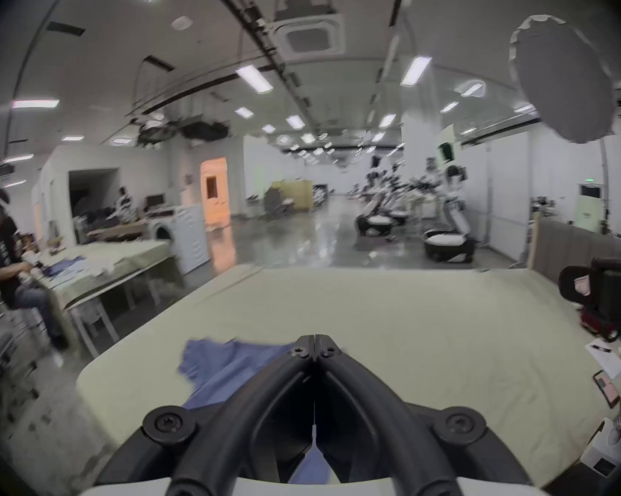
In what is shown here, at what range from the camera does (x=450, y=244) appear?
2232 millimetres

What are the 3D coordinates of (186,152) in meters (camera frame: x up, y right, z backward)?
(3.504, -4.617, -6.418)

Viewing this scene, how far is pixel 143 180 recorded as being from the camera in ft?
17.685

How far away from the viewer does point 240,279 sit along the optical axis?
1095 mm

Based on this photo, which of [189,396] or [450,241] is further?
[450,241]

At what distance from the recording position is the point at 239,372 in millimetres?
478

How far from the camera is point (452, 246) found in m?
2.223

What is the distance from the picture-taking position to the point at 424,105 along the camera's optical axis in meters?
4.564

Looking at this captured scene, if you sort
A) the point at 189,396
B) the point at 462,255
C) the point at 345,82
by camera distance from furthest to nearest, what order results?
the point at 345,82, the point at 462,255, the point at 189,396

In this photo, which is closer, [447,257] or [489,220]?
[447,257]

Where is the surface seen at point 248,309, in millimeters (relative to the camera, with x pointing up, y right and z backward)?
(-245, -247, -794)

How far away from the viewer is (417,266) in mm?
2328

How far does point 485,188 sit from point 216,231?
6.169 m

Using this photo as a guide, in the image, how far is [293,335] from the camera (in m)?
0.634

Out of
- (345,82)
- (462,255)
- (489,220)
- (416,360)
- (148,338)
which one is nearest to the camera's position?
(416,360)

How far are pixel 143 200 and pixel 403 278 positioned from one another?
770.0 centimetres

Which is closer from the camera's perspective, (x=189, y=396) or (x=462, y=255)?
(x=189, y=396)

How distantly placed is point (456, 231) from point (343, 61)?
19.470ft

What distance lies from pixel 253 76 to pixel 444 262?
4722 millimetres

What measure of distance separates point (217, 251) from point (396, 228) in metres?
3.729

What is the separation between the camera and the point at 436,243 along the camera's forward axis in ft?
7.647

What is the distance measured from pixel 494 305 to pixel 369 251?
2.443m

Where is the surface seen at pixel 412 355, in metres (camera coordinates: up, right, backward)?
(-0.302, 0.283, -0.498)
